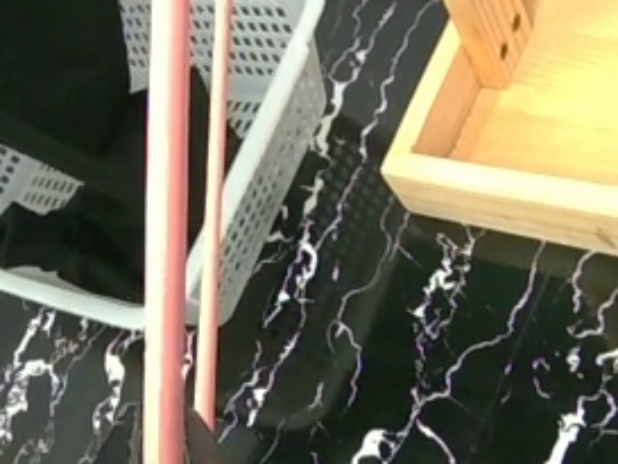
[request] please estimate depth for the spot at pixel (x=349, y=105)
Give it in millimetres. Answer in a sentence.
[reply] In this image, the depth of the spot at pixel (x=349, y=105) is roughly 663 mm.
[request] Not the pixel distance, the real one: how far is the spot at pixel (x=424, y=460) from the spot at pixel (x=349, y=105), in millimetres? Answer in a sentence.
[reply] A string stretched from the spot at pixel (x=424, y=460) to the spot at pixel (x=349, y=105) would measure 270 mm.
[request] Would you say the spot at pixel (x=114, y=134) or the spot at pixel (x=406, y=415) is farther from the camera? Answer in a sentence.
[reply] Comparing the spot at pixel (x=114, y=134) with the spot at pixel (x=406, y=415), the object at greater depth is the spot at pixel (x=114, y=134).
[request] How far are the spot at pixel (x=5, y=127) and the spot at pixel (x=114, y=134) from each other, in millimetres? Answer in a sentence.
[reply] As the crow flies, the spot at pixel (x=5, y=127) to the spot at pixel (x=114, y=134) is 126 mm.
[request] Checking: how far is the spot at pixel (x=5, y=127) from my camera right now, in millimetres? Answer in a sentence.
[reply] The spot at pixel (x=5, y=127) lies at roughly 495 mm from the camera.
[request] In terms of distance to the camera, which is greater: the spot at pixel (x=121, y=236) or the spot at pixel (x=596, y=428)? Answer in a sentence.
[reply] Given the spot at pixel (x=121, y=236) and the spot at pixel (x=596, y=428), the farther one from the lens is the spot at pixel (x=121, y=236).
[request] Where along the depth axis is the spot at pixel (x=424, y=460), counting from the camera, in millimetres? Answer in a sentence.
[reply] Seen from the camera, the spot at pixel (x=424, y=460) lies at a depth of 515 mm.
